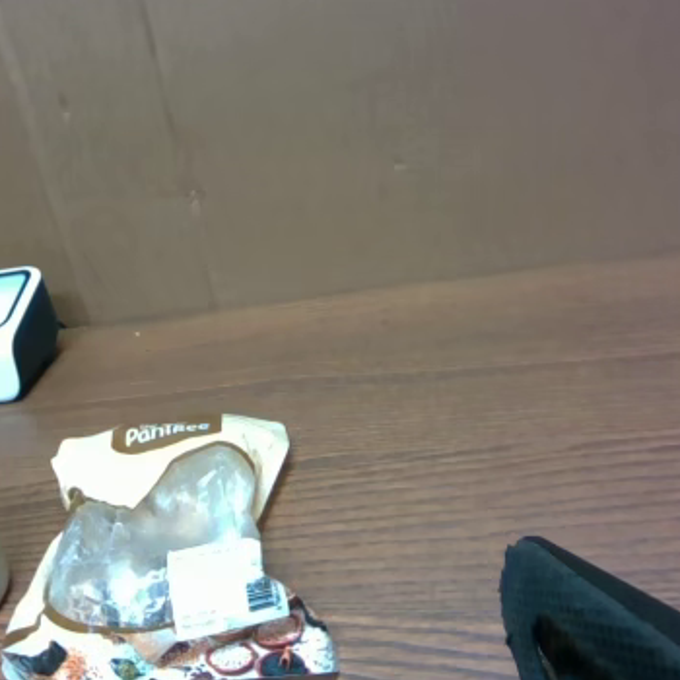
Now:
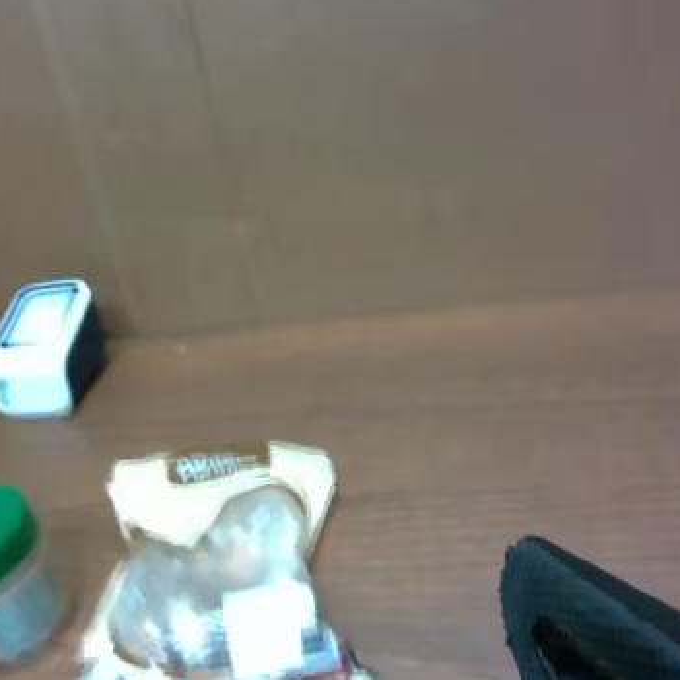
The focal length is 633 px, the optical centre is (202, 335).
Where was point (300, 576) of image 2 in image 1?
[248, 533]
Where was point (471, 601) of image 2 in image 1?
[430, 557]
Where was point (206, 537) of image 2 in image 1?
[150, 498]
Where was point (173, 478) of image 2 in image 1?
[119, 446]
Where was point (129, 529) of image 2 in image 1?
[70, 497]
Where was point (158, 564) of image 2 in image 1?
[96, 526]
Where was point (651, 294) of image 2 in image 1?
[606, 265]
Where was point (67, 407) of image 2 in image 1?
[15, 391]
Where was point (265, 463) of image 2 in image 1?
[216, 429]
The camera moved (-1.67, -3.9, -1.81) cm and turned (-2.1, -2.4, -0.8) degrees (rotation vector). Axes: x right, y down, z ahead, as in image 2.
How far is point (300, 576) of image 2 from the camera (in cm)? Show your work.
Match in image 1: (248, 533)
Lens distortion: small
Corrected for the turn = (248, 533) rotated by (2.1, 2.4, 0.8) degrees = (272, 509)
Parallax in y = 509 - 576 = -67 px
Pixels from centre = 509 - 335 = 174 px
Depth = (focal length · move down - pixels from centre · move ahead) / parallax = (633 · (-3.9) - 174 · (-1.81)) / (-67) = (-2468.7 - (-314.94)) / (-67) = -2153.76 / (-67) = 32.1 cm
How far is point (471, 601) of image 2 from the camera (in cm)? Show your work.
Match in image 1: (430, 557)
Lens distortion: small
Corrected for the turn = (430, 557) rotated by (2.1, 2.4, 0.8) degrees = (454, 538)
Parallax in y = 538 - 601 = -63 px
Pixels from centre = 538 - 335 = 203 px
Depth = (focal length · move down - pixels from centre · move ahead) / parallax = (633 · (-3.9) - 203 · (-1.81)) / (-63) = (-2468.7 - (-367.43)) / (-63) = -2101.27 / (-63) = 33.4 cm
